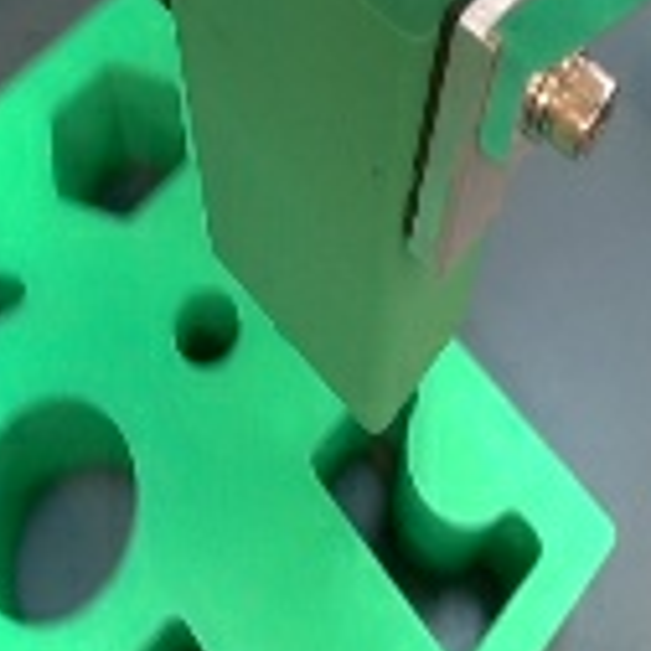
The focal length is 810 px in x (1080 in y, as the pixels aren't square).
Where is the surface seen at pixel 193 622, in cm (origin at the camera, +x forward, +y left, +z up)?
(23.4, 3.8, -6.4)

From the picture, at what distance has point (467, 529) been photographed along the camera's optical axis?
0.248m

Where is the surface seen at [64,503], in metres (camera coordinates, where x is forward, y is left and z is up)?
(0.294, 0.096, -0.049)

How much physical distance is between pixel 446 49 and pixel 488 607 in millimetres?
201

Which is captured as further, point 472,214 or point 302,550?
point 302,550

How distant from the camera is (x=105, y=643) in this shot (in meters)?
0.231

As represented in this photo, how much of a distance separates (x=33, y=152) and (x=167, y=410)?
0.093 meters

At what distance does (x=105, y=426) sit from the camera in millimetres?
264

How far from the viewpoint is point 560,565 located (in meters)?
0.245

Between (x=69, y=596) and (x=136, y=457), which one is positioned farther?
(x=69, y=596)

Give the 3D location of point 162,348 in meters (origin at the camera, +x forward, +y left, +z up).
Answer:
(0.262, 0.053, -0.006)

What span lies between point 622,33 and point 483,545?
20.7 centimetres

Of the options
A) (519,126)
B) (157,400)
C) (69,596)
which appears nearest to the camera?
(519,126)

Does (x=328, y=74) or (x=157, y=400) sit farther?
(x=157, y=400)

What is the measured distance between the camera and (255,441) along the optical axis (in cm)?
25.3

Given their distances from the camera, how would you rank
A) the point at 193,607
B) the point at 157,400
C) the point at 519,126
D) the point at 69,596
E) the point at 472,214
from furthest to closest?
1. the point at 69,596
2. the point at 157,400
3. the point at 193,607
4. the point at 472,214
5. the point at 519,126

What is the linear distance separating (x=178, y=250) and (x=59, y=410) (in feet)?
0.184

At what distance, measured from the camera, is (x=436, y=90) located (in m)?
0.117

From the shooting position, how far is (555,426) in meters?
0.311

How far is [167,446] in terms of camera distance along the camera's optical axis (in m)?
0.251

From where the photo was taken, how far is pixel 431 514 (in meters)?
0.251

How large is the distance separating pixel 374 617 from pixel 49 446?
120 millimetres

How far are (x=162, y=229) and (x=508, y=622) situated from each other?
14.4cm
